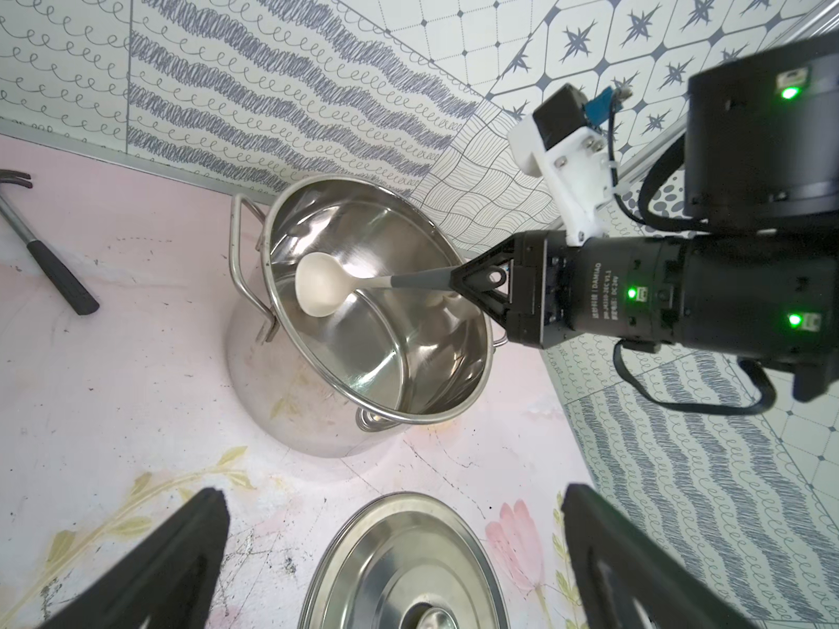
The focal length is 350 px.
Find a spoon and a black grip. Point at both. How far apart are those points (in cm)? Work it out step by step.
Spoon: pixel (325, 284), depth ~ 46.6 cm
Black grip: pixel (81, 300), depth ~ 33.5 cm
Difference in the image plane ~ 20.8 cm
Depth difference = 46.6 - 33.5 = 13.1 cm
Distance = sqrt(difference in the image plane**2 + depth difference**2) = sqrt(20.8**2 + 13.1**2) = 24.6 cm
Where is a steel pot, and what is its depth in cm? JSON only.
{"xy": [371, 370], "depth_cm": 49.2}
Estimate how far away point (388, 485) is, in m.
0.429
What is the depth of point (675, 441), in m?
0.625
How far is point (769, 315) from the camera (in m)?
0.150
